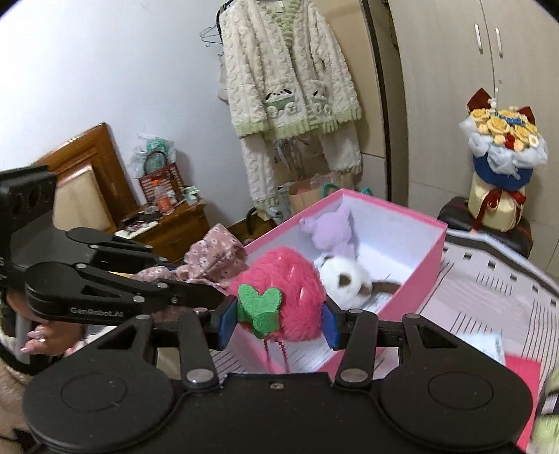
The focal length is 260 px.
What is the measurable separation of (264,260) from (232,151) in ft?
5.07

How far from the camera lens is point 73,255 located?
15.3 cm

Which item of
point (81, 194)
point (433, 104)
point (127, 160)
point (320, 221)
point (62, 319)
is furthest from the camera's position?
point (127, 160)

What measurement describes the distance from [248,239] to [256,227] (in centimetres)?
12.0

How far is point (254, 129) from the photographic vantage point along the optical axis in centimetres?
88.2

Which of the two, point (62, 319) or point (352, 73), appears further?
point (352, 73)

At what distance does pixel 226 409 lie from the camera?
0.151 ft

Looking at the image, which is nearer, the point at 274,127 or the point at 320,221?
the point at 320,221

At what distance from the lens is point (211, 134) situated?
143.2 cm

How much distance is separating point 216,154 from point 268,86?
2.424 feet

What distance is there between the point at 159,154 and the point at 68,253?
124.6 centimetres

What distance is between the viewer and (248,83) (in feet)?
2.64

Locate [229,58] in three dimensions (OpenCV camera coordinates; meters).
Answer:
(-0.172, -0.679, 0.774)

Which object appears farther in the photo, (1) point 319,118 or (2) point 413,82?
(1) point 319,118

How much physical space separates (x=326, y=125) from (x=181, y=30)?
1.02 metres

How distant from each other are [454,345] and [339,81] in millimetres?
1124

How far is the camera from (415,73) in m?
0.69

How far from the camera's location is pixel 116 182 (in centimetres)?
122.1

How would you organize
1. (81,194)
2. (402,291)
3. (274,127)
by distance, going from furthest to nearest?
(81,194), (274,127), (402,291)

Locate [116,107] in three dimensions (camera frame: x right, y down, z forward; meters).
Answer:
(-0.858, -0.726, 1.062)

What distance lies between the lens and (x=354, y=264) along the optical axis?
1.139ft

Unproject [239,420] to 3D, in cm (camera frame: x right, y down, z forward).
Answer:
(-0.7, 3.6, 4.3)

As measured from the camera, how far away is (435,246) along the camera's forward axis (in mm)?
287
